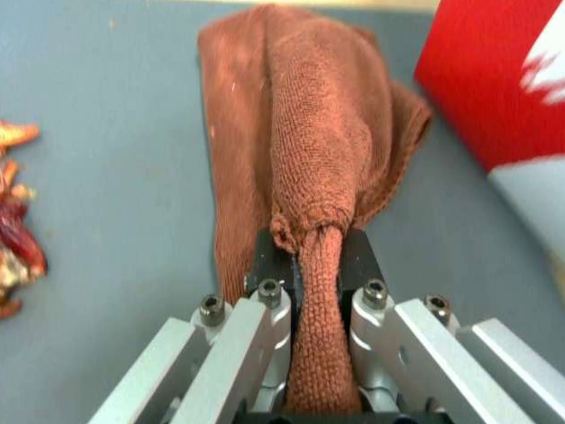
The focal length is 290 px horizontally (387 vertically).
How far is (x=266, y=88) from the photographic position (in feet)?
0.54

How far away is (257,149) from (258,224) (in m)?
0.03

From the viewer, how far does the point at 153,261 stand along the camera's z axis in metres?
0.14

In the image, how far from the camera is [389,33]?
0.24m

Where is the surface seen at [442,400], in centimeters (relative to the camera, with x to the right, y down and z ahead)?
(3.4, 3.0, 6.2)

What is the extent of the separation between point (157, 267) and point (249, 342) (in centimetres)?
8.4

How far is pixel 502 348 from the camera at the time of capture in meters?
0.07

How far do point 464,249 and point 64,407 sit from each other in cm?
18.0

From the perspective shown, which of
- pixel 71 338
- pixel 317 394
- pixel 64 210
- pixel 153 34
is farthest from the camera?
pixel 153 34

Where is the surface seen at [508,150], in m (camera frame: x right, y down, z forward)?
(0.112, -0.023, 0.144)

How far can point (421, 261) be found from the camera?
142 millimetres

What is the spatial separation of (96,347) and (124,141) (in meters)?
0.09

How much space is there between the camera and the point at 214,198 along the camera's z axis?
15.5cm

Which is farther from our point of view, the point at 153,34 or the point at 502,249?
the point at 153,34

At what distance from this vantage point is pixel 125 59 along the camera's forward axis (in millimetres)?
209

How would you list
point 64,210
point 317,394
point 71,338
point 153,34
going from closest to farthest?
1. point 317,394
2. point 71,338
3. point 64,210
4. point 153,34

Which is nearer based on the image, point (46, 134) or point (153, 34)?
point (46, 134)

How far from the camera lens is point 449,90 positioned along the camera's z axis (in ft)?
0.55

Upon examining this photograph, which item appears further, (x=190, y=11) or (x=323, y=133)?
(x=190, y=11)

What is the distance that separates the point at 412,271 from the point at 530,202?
6.5cm

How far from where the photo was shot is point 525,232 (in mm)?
151

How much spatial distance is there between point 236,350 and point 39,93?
0.21 meters

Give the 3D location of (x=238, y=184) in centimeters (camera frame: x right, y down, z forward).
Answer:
(-2.1, -1.0, 14.4)
